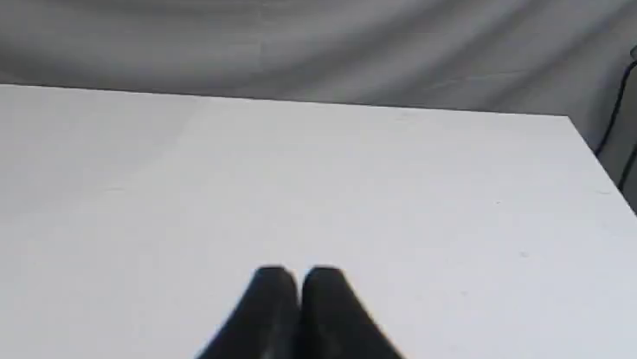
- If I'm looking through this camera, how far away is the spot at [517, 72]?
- 131.3 cm
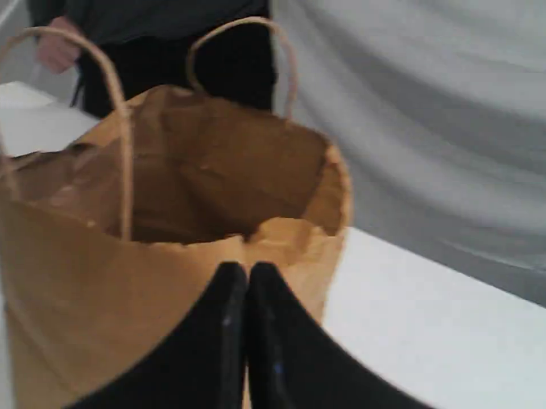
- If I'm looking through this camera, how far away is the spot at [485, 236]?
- 125.0 cm
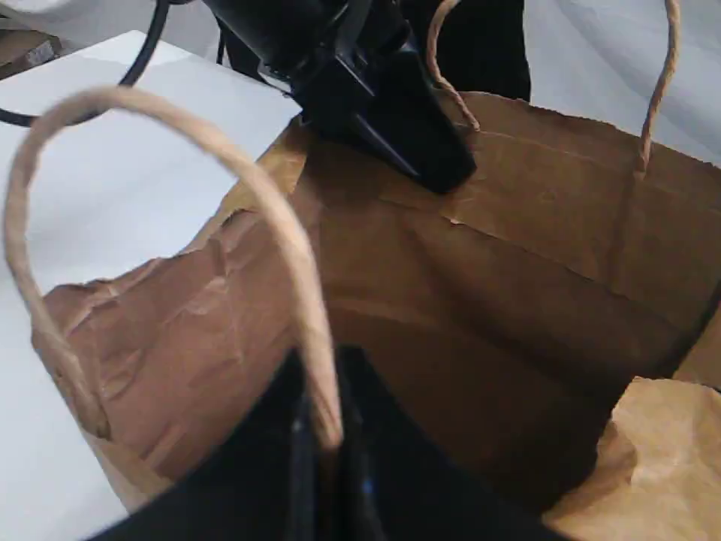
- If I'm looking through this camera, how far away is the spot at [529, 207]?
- 30.8 cm
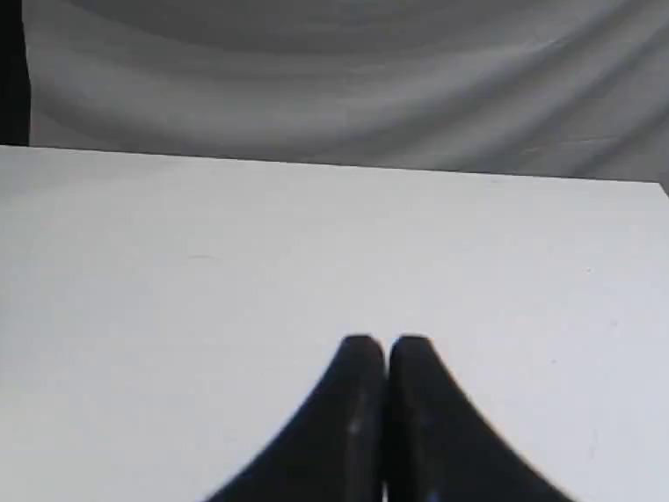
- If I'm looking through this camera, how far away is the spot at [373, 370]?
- 10.3 cm
